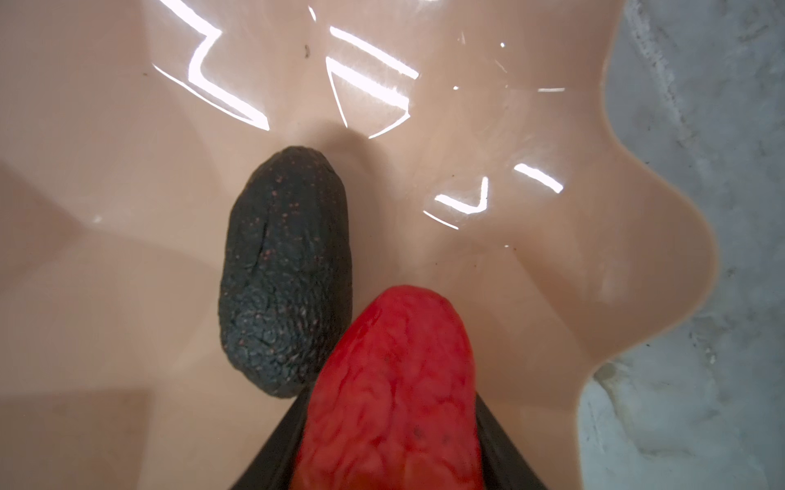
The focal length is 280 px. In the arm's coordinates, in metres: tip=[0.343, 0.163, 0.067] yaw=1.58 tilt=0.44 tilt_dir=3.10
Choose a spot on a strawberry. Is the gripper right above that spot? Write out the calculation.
Strawberry: at (391, 426)
Where the gripper would land: (381, 347)
Error right in the image ≈ 0.001 m
Error up in the image ≈ 0.013 m, after correcting for the viewing angle (in raw pixels, the point is below the landing spot)
Image right, in the arm's axes = (cos(yaw), sin(yaw)) = (cos(1.58), sin(1.58)) = (-0.009, 1.000)
Image up, in the arm's axes = (-sin(yaw), cos(yaw)) = (-1.000, -0.009)
Move = error right × image right + error up × image up = 0.001 × (-0.009, 1.000) + 0.013 × (-1.000, -0.009) = (-0.013, 0.001) m
Goal = tip + move = (0.343, 0.163) + (-0.013, 0.001) = (0.330, 0.164) m
Distance to move = √((-0.013)² + 0.001²) = 0.013 m
Lined up (within 0.02 m)? 0.013 < 0.02, so yes
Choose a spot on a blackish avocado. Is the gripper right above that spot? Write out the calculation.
Blackish avocado: at (284, 301)
Where the gripper would land: (381, 347)
Error right in the image ≈ -0.033 m
Error up in the image ≈ 0.032 m
Image right, in the arm's axes = (cos(yaw), sin(yaw)) = (cos(1.58), sin(1.58)) = (-0.009, 1.000)
Image up, in the arm's axes = (-sin(yaw), cos(yaw)) = (-1.000, -0.009)
Move = error right × image right + error up × image up = -0.033 × (-0.009, 1.000) + 0.032 × (-1.000, -0.009) = (-0.032, -0.033) m
Goal = tip + move = (0.343, 0.163) + (-0.032, -0.033) = (0.311, 0.130) m
Distance to move = √((-0.032)² + (-0.033)²) = 0.046 m
Lined up (within 0.02 m)? 0.046 ≥ 0.02, so no
